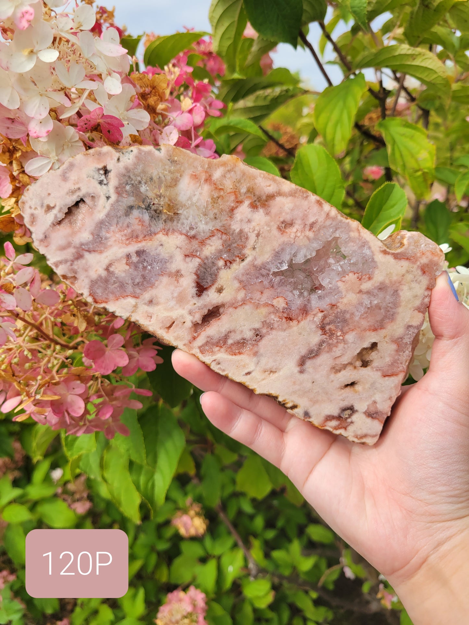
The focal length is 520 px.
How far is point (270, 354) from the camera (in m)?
0.28
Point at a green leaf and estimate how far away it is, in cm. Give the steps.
Location: (159, 454)
Edge pixels: (154, 510), (164, 405)
Apparent span = sqrt((164 - 154)^2 + (510 - 405)^2) = 105 px
True span ≈ 6.6 cm
Depth = focal length * true span / apparent span = 520 * 6.6 / 105 = 32.7 cm
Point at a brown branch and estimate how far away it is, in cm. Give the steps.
Location: (239, 541)
Edge pixels: (217, 505), (257, 573)
Apparent span = sqrt((257 - 217)^2 + (573 - 505)^2) = 79 px
True span ≈ 7.9 cm
Depth = focal length * true span / apparent span = 520 * 7.9 / 79 = 52.0 cm
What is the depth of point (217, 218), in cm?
26.6
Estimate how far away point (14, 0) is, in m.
0.22
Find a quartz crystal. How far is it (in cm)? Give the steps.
Location: (242, 277)
Edge pixels: (36, 183), (411, 355)
Apparent span = sqrt((411 - 36)^2 + (355 - 183)^2) = 413 px
True span ≈ 21.3 cm
Depth = focal length * true span / apparent span = 520 * 21.3 / 413 = 26.8 cm
